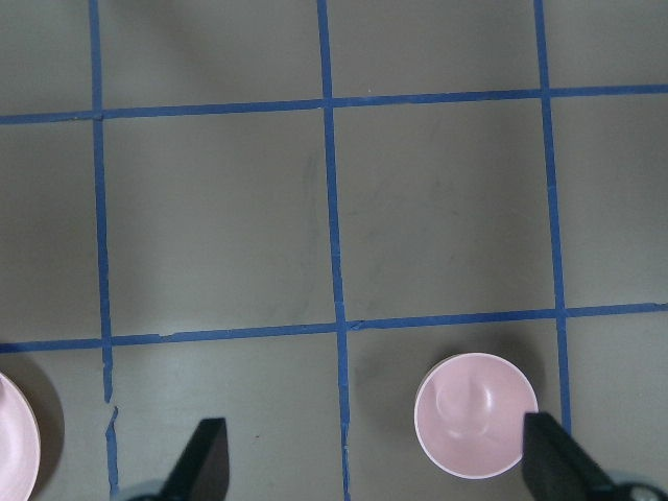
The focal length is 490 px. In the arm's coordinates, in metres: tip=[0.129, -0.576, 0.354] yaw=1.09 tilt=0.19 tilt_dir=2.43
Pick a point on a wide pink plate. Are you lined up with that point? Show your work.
Wide pink plate: at (474, 399)
Going straight down, the gripper lands at: (337, 333)
Gap right in the image ≈ 0.141 m
Gap up in the image ≈ -0.072 m
Image right, in the arm's axes = (cos(yaw), sin(yaw)) = (cos(1.09), sin(1.09)) = (0.462, 0.887)
Image up, in the arm's axes = (-sin(yaw), cos(yaw)) = (-0.887, 0.462)
Move = gap right * image right + gap up * image up = 0.141 * (0.462, 0.887) + (-0.072) * (-0.887, 0.462) = (0.129, 0.092) m
Goal = tip + move = (0.129, -0.576) + (0.129, 0.092) = (0.258, -0.484) m
Length of the move = sqrt(0.129^2 + 0.092^2) = 0.158 m
Lined up (within 0.02 m)? 0.158 >= 0.02, so no
